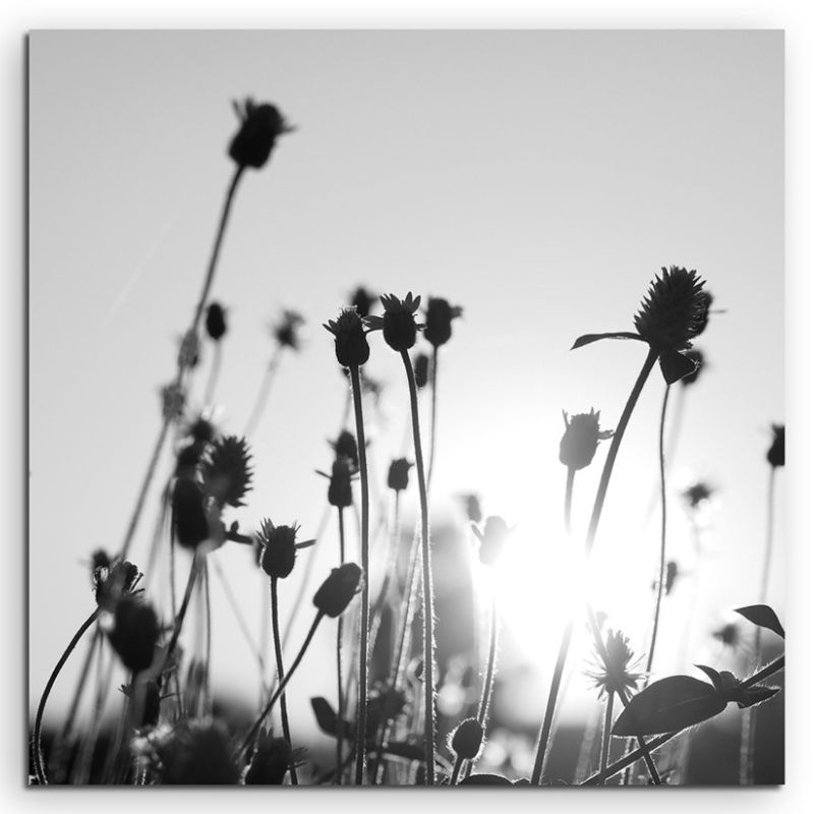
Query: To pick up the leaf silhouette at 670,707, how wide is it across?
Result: 13 mm
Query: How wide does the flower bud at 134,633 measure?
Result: 11 mm
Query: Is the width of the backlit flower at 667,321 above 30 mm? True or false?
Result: False
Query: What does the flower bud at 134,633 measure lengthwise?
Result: 16 mm
